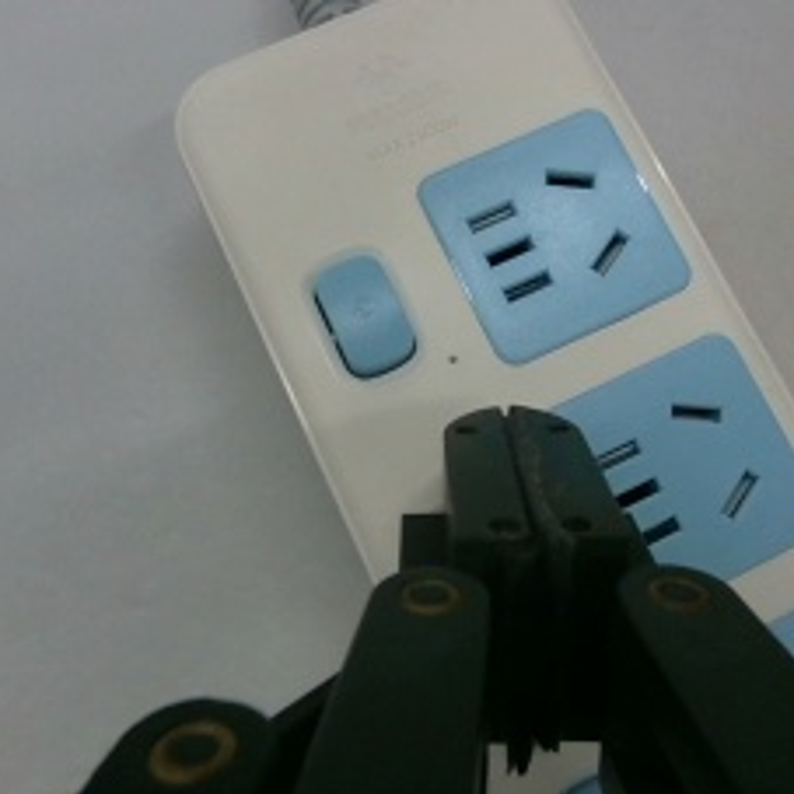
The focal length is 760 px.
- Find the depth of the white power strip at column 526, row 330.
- About 11.7 centimetres
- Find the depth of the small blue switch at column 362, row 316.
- About 11.6 centimetres
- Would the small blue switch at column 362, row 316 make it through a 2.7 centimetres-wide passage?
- Yes
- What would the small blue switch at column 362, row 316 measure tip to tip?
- About 1.8 centimetres
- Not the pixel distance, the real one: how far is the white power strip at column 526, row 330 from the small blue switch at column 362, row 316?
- About 2.5 centimetres
